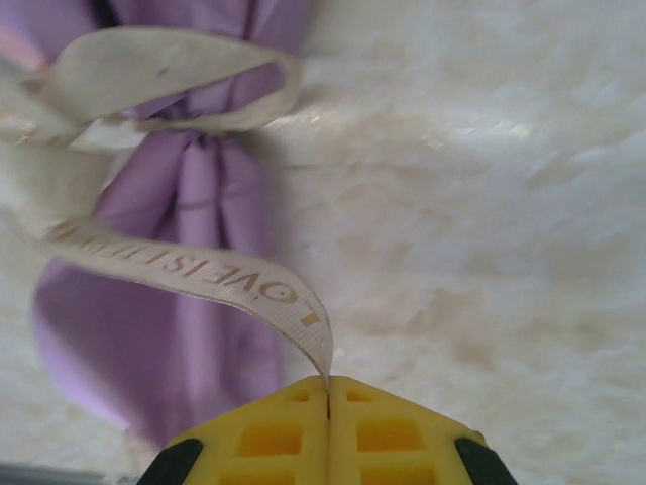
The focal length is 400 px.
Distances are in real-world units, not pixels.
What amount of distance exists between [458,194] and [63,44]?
18.4 cm

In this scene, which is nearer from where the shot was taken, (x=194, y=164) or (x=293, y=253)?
(x=194, y=164)

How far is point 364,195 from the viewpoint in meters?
0.220

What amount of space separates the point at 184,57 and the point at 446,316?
19.5 cm

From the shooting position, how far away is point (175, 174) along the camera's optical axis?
173 mm

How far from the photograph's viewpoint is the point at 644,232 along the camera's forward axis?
21.1 centimetres

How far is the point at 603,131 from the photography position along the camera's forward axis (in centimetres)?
19.5

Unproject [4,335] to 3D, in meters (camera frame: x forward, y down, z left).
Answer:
(0.286, 0.065, 0.232)

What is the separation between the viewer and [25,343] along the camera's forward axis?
28.6 centimetres

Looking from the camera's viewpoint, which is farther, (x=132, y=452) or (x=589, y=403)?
(x=132, y=452)

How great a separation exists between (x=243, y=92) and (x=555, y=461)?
30.9 centimetres

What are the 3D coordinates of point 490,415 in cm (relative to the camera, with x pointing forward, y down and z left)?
(26.5, 11.4, -11.2)

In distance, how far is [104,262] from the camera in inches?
4.55

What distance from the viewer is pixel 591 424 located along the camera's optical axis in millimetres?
260

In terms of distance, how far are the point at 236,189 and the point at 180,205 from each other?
0.026 meters

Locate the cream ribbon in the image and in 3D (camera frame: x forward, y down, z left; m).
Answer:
(202,271), at (0.107, 0.007, 0.032)

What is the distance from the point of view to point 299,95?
20.3 cm

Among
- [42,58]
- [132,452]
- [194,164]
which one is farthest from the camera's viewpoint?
[132,452]
